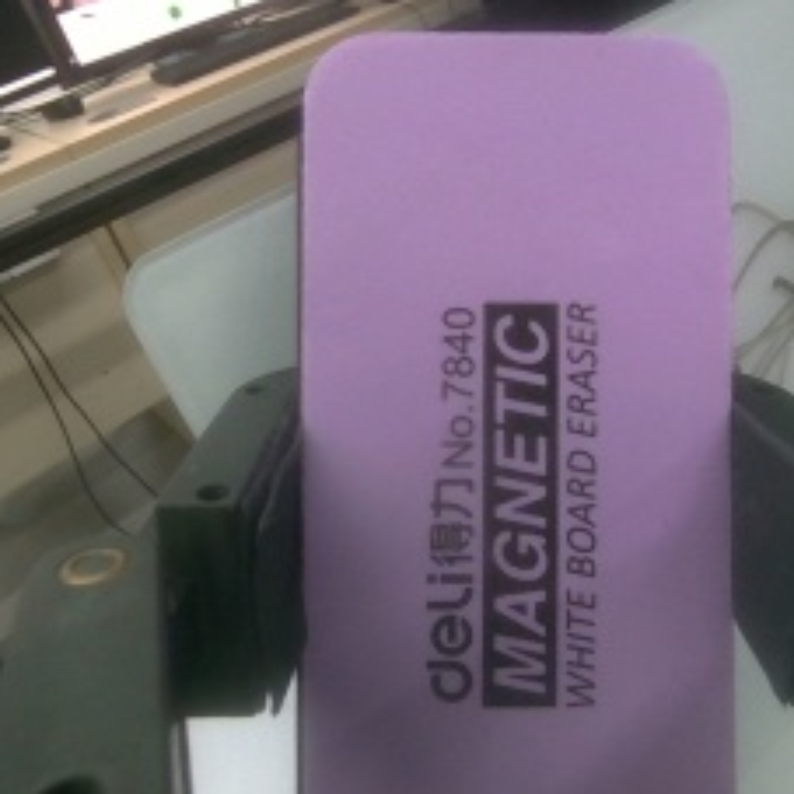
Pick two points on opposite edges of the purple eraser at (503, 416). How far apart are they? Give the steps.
True size ≈ 4.7 cm
Endpoints: (306, 416), (725, 416)
Apparent size = 725 − 306 = 419 px
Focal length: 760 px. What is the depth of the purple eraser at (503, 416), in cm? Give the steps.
Distance from the camera = focal length × true size / apparent size = 760 × 4.7 / 419 = 8.5 cm
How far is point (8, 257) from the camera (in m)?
0.883
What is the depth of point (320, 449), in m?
0.084
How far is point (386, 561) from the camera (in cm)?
8.5
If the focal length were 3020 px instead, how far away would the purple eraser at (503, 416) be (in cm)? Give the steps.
Distance from the camera = focal length × true size / apparent size = 3020 × 4.7 / 419 = 33.9 cm
